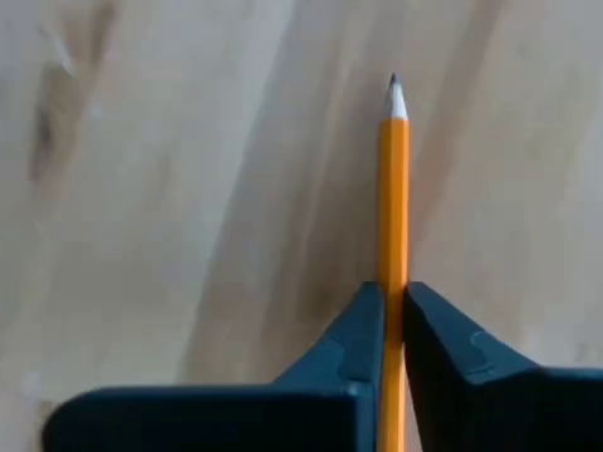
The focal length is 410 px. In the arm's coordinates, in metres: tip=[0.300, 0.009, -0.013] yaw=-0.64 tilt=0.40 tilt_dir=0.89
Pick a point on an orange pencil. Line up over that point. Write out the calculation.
Orange pencil: at (393, 188)
Going straight down, the gripper lands at: (388, 295)
Gap right in the image: about -0.001 m
Gap up in the image: about 0.027 m
Image right, in the arm's axes = (cos(yaw), sin(yaw)) = (cos(-0.64), sin(-0.64)) = (0.802, -0.597)
Image up, in the arm's axes = (-sin(yaw), cos(yaw)) = (0.597, 0.802)
Move = gap right * image right + gap up * image up = -0.001 * (0.802, -0.597) + 0.027 * (0.597, 0.802) = (0.015, 0.022) m
New position = tip + move = (0.300, 0.009) + (0.015, 0.022) = (0.315, 0.031) m
Length of the move = sqrt(0.015^2 + 0.022^2) = 0.027 m
Already lined up (within 0.02 m)? 0.027 >= 0.02, so no
